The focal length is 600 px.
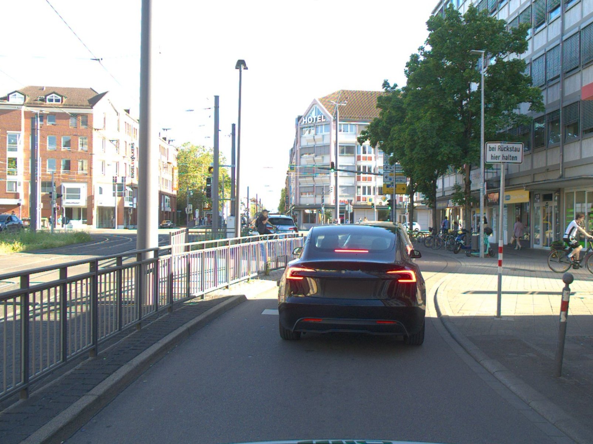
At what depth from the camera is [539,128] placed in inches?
1273

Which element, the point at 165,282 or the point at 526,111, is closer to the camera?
the point at 165,282

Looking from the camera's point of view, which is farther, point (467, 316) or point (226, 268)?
point (226, 268)

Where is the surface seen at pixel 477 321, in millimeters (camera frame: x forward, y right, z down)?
(9029, 2746, 1439)

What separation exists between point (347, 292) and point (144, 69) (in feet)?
17.4

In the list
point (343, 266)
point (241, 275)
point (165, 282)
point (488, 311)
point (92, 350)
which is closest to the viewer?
point (92, 350)

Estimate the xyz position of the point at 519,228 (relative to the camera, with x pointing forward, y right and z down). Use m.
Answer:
(31.62, 11.90, 0.32)

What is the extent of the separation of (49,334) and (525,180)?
32.6m

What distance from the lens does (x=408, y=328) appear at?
6.69 metres

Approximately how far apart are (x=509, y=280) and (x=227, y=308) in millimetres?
8509

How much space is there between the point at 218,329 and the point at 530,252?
23.2 metres

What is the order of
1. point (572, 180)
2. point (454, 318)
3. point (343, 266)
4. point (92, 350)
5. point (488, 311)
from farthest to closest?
point (572, 180)
point (488, 311)
point (454, 318)
point (343, 266)
point (92, 350)

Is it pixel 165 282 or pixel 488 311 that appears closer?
pixel 165 282

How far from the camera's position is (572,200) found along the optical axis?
28.9m

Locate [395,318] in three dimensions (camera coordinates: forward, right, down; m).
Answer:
(6.75, 1.12, 1.05)

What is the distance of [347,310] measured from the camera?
22.0 feet

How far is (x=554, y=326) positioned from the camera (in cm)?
850

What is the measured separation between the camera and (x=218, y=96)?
85.5 ft

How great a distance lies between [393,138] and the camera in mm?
33874

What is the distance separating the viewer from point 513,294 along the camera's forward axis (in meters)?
12.3

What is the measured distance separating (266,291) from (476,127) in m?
18.3

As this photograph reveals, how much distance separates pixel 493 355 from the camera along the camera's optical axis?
6.74 m

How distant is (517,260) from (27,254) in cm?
1868
